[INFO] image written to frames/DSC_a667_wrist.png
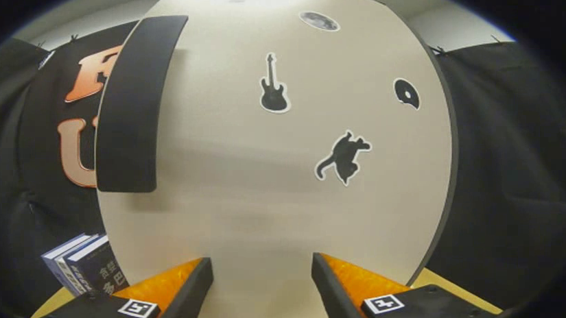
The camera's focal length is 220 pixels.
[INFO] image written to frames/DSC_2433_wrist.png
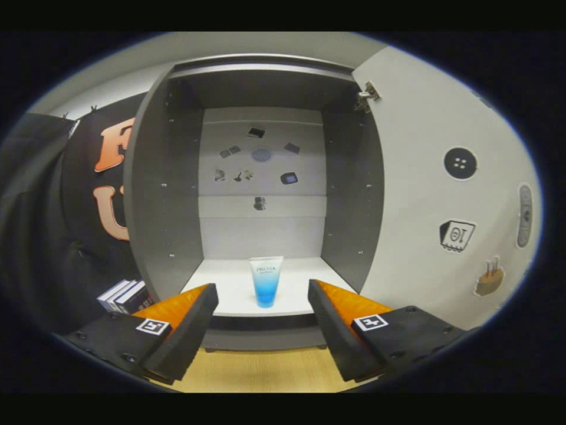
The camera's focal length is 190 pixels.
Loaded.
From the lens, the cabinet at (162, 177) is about 29 cm away.
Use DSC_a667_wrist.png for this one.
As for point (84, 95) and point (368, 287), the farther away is point (84, 95).
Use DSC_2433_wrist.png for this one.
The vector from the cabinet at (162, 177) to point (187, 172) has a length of 14 cm.
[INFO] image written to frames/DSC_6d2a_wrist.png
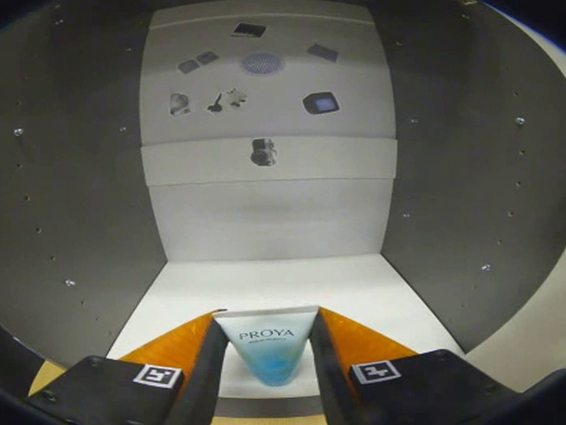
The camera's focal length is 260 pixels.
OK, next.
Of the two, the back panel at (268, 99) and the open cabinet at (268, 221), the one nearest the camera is the back panel.
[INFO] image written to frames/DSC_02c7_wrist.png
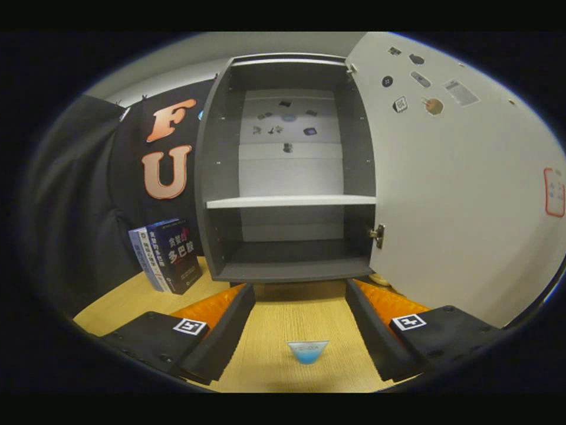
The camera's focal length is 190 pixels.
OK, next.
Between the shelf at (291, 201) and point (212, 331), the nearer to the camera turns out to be point (212, 331).
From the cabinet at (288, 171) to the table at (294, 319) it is 31 cm.
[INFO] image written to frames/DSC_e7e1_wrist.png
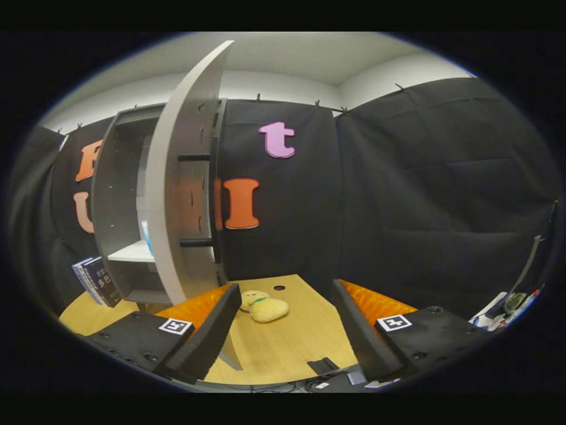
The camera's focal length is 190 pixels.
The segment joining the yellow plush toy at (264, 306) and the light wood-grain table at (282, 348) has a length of 19 cm.
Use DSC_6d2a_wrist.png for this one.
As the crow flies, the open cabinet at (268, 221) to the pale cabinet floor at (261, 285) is 11 cm.
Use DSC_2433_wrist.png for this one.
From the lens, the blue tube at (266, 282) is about 30 cm away.
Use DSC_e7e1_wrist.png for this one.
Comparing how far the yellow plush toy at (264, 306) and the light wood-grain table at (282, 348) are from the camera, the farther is the yellow plush toy.
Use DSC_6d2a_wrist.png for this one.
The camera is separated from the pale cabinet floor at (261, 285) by 35 cm.
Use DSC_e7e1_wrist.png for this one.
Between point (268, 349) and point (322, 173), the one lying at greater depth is point (322, 173).
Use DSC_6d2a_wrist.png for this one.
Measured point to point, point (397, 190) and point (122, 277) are 39 cm apart.
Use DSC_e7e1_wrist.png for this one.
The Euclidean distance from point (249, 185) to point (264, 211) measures 18 cm.
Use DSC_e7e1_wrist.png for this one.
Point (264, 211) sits 105 cm from the camera.
